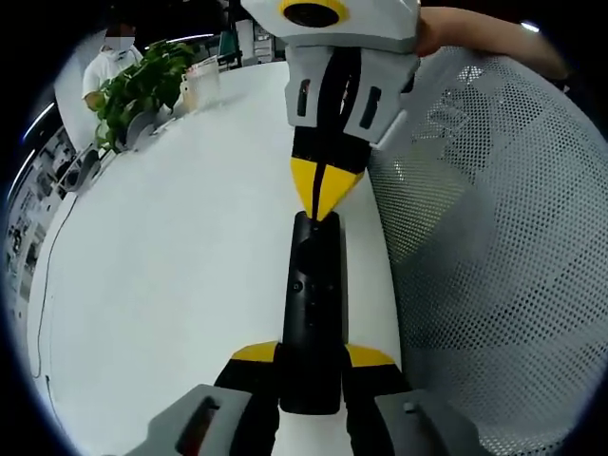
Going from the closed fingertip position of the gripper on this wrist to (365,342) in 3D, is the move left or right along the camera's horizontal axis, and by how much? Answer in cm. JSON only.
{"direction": "right", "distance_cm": 3.8}

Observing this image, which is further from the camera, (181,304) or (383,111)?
(181,304)

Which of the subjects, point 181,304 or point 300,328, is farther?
point 181,304

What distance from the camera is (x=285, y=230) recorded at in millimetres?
175

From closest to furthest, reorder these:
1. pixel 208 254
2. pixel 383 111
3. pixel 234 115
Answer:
1. pixel 383 111
2. pixel 208 254
3. pixel 234 115

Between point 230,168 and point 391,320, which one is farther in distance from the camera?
point 230,168

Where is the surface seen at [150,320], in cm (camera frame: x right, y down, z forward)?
(-14.8, 6.8, 12.7)

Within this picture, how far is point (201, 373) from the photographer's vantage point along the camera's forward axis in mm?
110

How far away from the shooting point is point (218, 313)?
137 millimetres

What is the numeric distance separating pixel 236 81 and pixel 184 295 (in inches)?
33.35

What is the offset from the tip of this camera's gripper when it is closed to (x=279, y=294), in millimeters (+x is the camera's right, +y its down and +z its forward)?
(-23, -13, 21)

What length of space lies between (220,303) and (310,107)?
0.506ft

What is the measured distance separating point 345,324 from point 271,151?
0.23m

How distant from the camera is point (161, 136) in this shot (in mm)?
320

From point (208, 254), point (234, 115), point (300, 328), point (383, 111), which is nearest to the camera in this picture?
point (383, 111)

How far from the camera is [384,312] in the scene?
0.453 feet

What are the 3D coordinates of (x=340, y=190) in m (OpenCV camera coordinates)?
(0.017, -0.035, 0.125)

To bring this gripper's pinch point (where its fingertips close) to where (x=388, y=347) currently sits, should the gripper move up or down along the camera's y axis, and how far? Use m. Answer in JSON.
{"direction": "down", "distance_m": 0.022}

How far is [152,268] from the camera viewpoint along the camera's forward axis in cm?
15.3

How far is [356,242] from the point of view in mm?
169

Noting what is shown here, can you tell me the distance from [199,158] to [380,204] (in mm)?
262

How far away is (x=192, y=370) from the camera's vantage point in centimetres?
11.1

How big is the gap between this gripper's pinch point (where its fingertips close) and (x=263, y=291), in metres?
0.04

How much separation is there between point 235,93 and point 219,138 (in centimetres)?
32.7

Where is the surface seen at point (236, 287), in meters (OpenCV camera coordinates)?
(-0.062, 0.033, 0.148)

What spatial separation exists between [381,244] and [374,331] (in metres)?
0.07

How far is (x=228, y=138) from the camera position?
0.889ft
